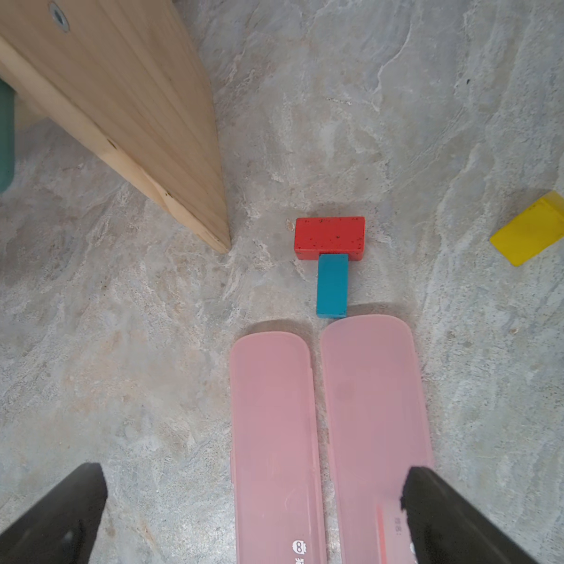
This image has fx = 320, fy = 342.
Q1. Does nudging the red block at (324, 236) on its right side, as the camera sees it, move it closer or farther, relative to the yellow block at (549, 218)?
A1. farther

Q2. If the photo were cut vertically halfway between the red block at (324, 236) and the yellow block at (549, 218), would the yellow block at (549, 218) be on the left or right piece?
A2. right

